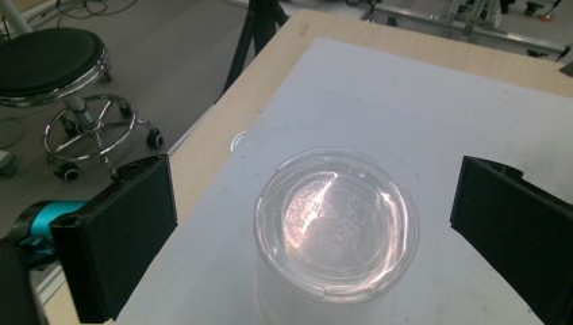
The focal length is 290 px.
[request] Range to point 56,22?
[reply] Around 172.1 centimeters.
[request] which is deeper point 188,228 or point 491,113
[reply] Point 491,113.
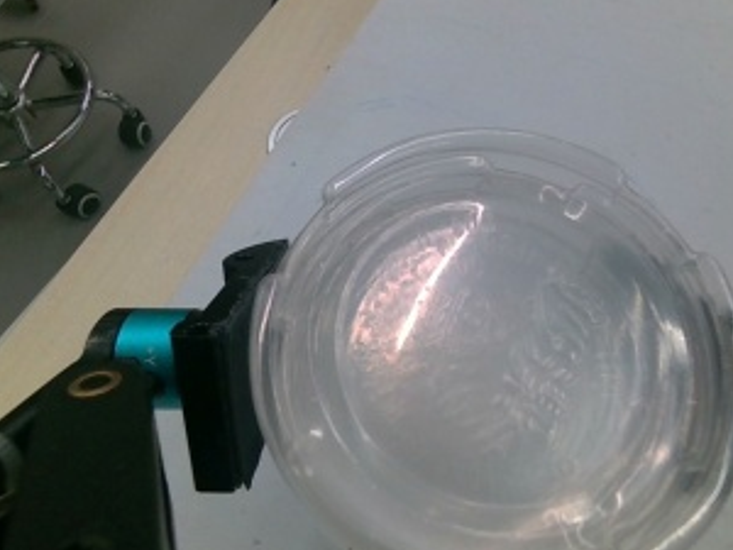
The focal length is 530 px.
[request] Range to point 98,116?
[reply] Around 115.3 centimeters.
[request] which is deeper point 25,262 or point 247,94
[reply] Point 25,262.
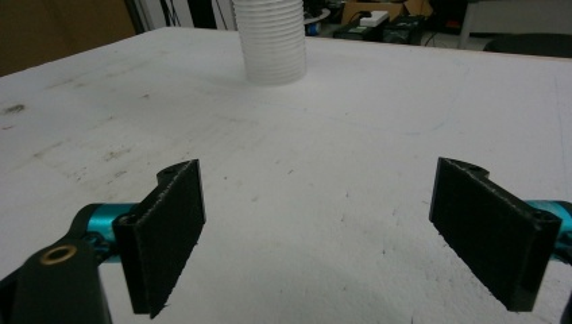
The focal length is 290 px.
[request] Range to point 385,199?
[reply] Around 17.1 centimeters.
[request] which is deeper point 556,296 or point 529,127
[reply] Point 529,127.
